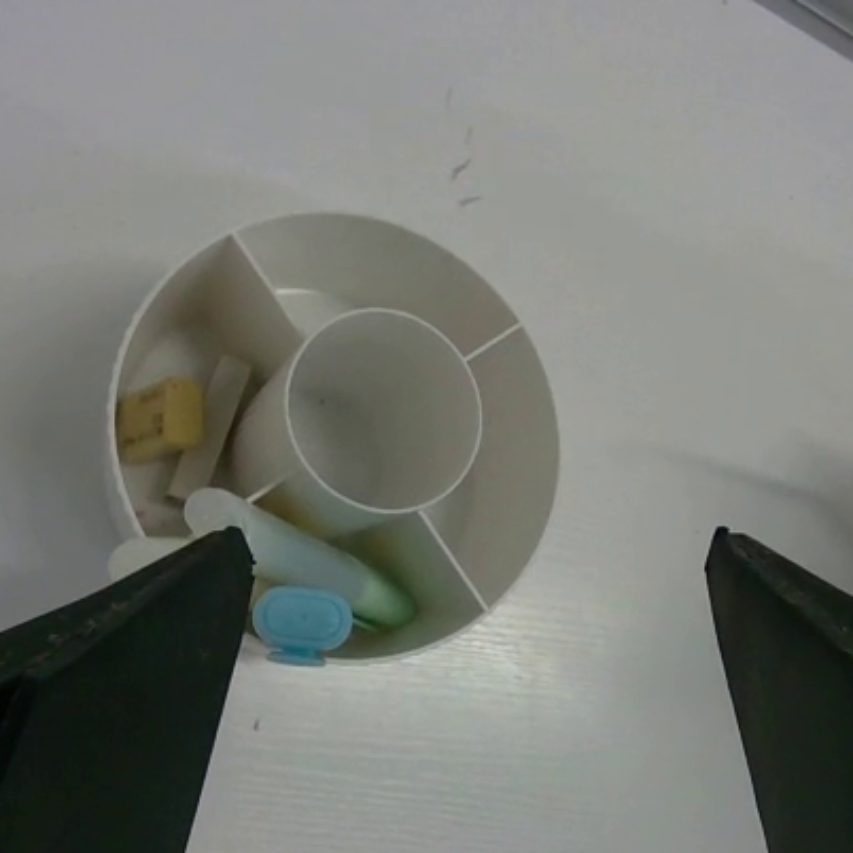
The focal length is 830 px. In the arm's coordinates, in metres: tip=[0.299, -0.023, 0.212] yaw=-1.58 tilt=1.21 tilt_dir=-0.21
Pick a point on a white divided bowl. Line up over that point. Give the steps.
White divided bowl: at (262, 287)
Where the gripper would land: (351, 593)
Offset right in the picture ~ -0.024 m
Offset up in the picture ~ 0.093 m
Picture right, in the arm's axes = (cos(yaw), sin(yaw)) = (cos(-1.58), sin(-1.58)) = (-0.009, -1.000)
Picture up, in the arm's axes = (-sin(yaw), cos(yaw)) = (1.000, -0.009)
Move = offset right * picture right + offset up * picture up = -0.024 * (-0.009, -1.000) + 0.093 * (1.000, -0.009) = (0.093, 0.023) m
Target = tip + move = (0.299, -0.023) + (0.093, 0.023) = (0.392, 0.000) m
Length of the move = sqrt(0.093**2 + 0.023**2) = 0.096 m
Lined up already (within 0.02 m)? 0.096 >= 0.02, so no
